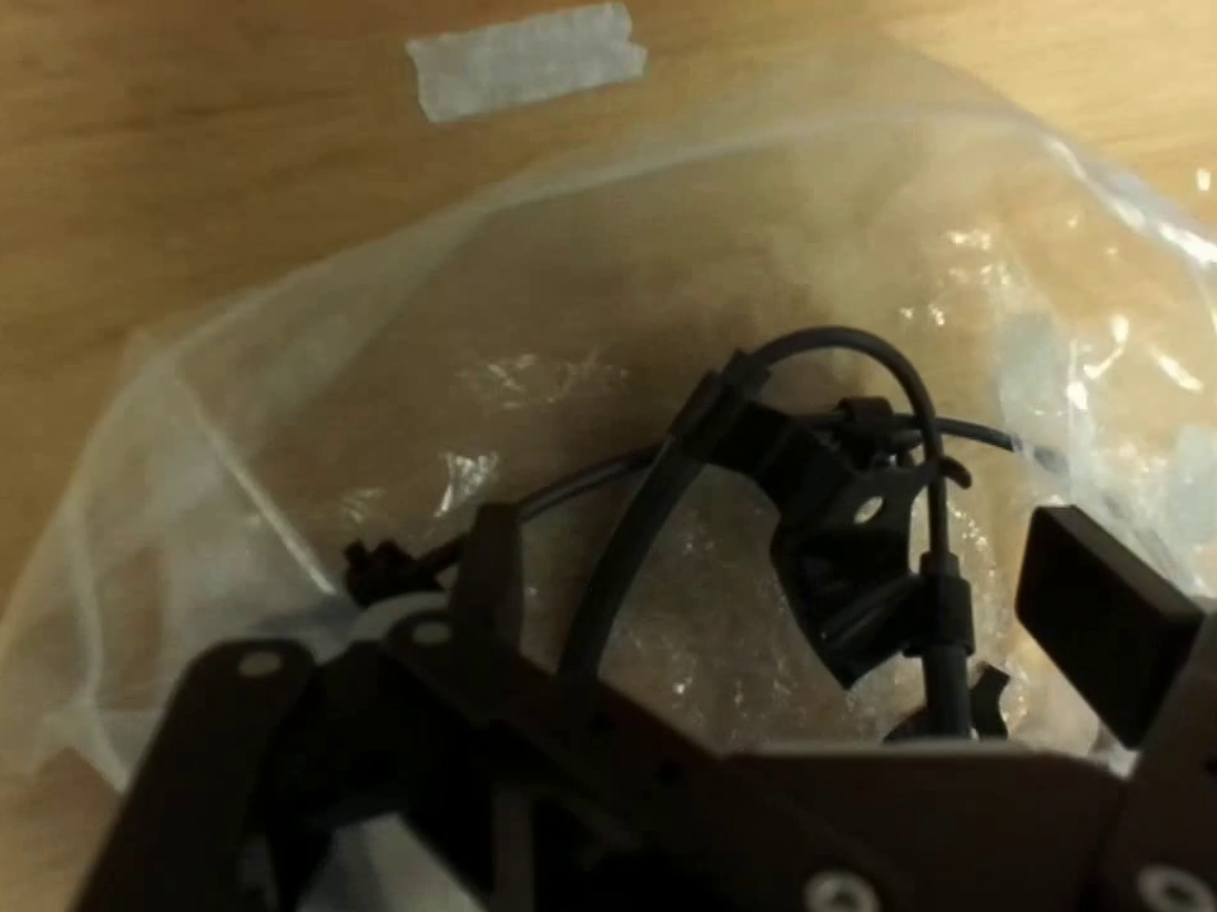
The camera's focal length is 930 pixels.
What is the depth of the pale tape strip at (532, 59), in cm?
18.5
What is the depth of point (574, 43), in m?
0.177
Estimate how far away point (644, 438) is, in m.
0.200
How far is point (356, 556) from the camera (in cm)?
17.7
